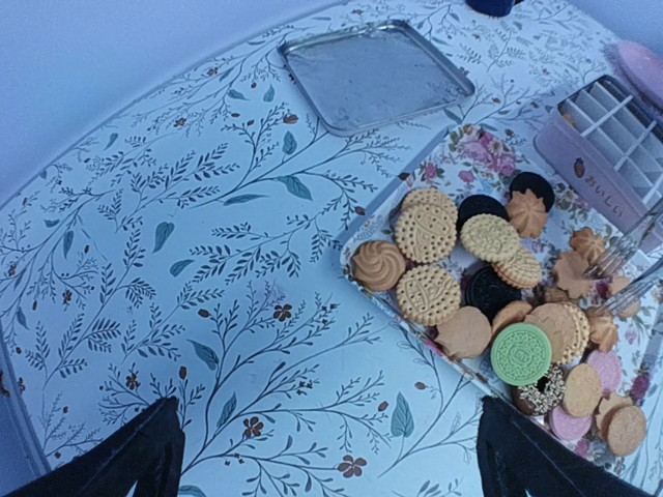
**Question:** If the camera turned away from the floral tray at <472, 163> by mistake, from which edge of the view would the floral tray at <472, 163> leave, right or left? Answer in JSON.
**Answer:** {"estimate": "right"}

**Question:** If I pad the canvas so the flower-shaped orange cookie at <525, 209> ends up centred, which side needs no padding, left or right? Answer in JSON.
**Answer:** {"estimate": "left"}

